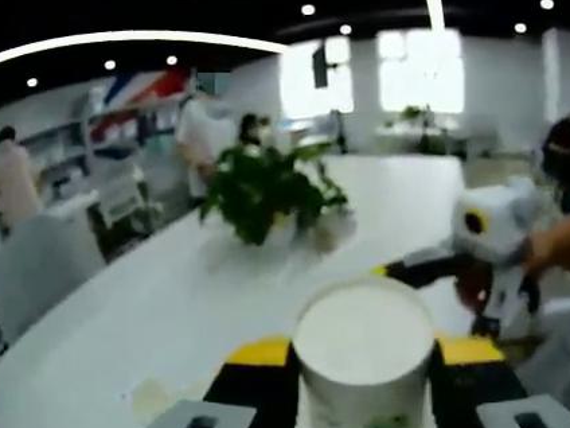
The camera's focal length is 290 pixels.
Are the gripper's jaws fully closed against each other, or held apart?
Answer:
The jaws are held apart, with an object between them.
Estimate the camera's range to the paper cup located at (364, 370).
Answer:
The paper cup located at (364, 370) sits 77 mm from the camera.
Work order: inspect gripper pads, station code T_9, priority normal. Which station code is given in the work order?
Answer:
T_9
How distant is the potted plant located at (262, 190) from the paper cup located at (364, 370)?
Answer:
A string stretched from the paper cup located at (364, 370) to the potted plant located at (262, 190) would measure 635 mm.
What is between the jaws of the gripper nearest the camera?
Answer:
A white cup
How far is the potted plant located at (262, 190) from me, looking through this camera?
Answer:
Along the camera's viewing axis, the potted plant located at (262, 190) is 699 mm out.
Camera distance of the white desk located at (166, 316)?
Answer:
The range from the camera to the white desk located at (166, 316) is 632 mm.
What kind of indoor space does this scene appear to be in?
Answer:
An office or workshop-like room
